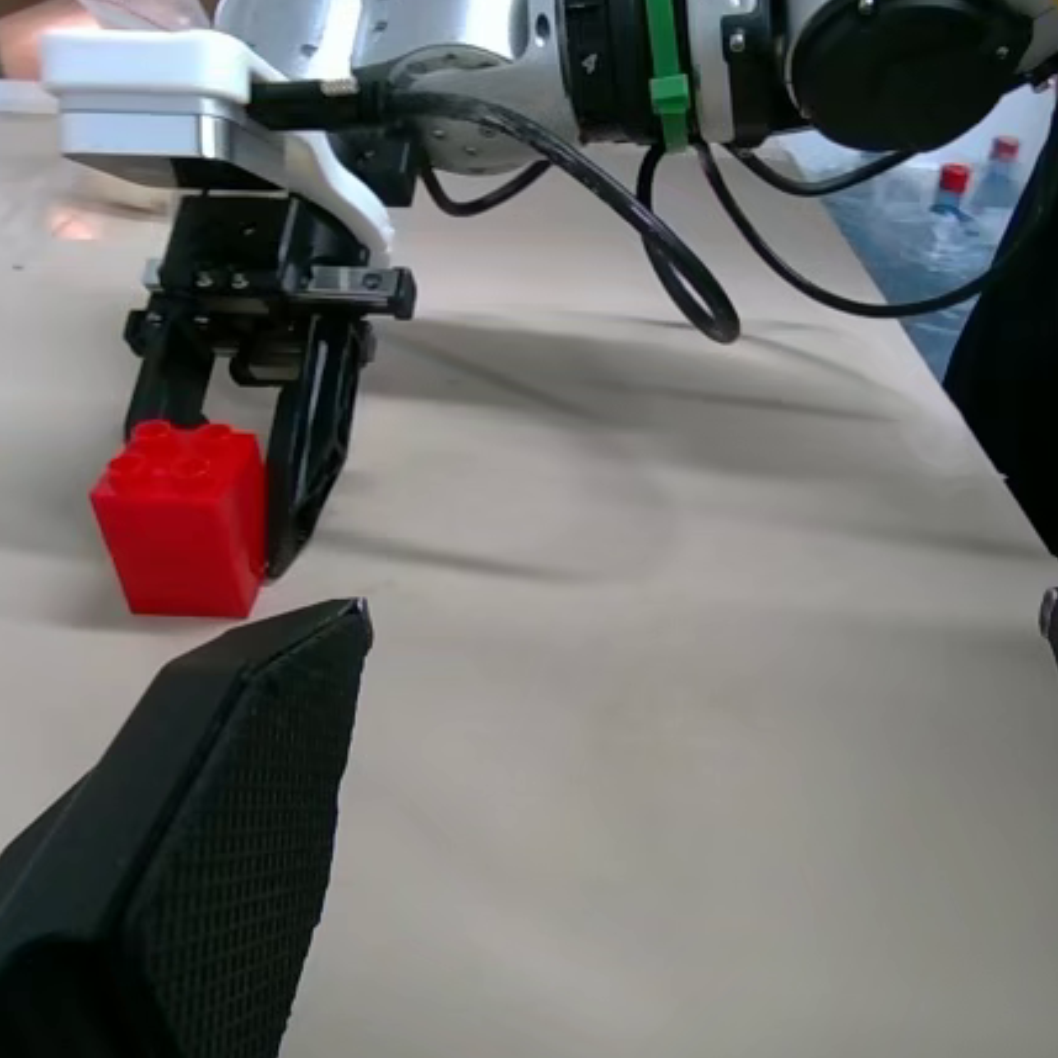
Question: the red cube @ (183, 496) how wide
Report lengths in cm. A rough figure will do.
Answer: Just about 4cm.

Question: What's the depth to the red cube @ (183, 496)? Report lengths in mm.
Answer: 227mm, roughly.

